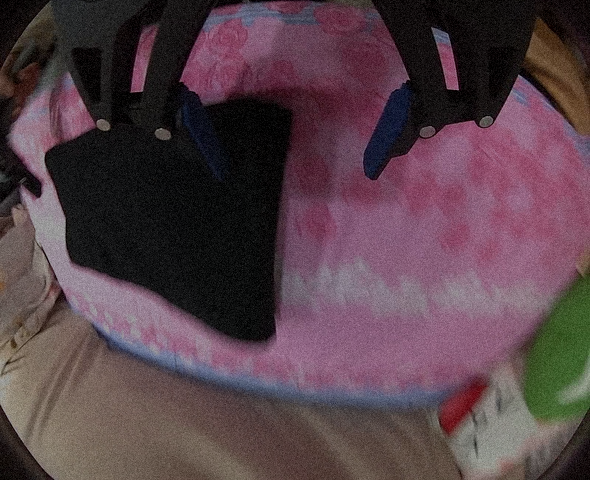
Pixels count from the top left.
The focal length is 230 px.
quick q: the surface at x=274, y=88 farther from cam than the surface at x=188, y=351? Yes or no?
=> no
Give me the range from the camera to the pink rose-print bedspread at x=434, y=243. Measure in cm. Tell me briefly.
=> About 19.3 cm.
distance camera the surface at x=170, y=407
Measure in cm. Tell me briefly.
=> The depth is 32.6 cm.
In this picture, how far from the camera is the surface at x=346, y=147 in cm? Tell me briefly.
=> 15.8 cm from the camera.
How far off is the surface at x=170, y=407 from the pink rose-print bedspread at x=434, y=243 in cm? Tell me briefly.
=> They're about 55.6 cm apart.
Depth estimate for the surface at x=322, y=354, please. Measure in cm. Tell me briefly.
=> Somewhere near 32.6 cm.
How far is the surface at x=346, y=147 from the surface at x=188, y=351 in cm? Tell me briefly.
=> It's about 47.8 cm.
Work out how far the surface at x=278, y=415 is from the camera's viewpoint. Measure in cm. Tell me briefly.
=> About 39.7 cm from the camera.
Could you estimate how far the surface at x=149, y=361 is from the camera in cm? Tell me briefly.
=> Its depth is about 44.9 cm.
